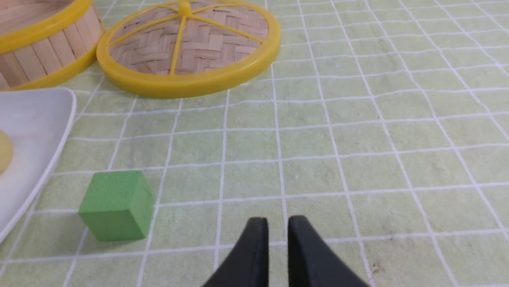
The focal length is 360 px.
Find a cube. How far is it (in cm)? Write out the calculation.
Position in the image: (115, 211)
Edges: (79, 207), (153, 204)
Apparent size = sqrt((153 - 79)^2 + (207 - 204)^2) = 74 px
Actual size ≈ 5.1 cm
Distance from the camera = focal length * actual size / apparent size = 360 * 5.1 / 74 = 24.8 cm
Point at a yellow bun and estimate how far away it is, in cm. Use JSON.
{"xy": [6, 144], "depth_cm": 30.0}
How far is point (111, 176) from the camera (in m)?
0.252
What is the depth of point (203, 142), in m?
0.325
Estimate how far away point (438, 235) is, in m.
0.242
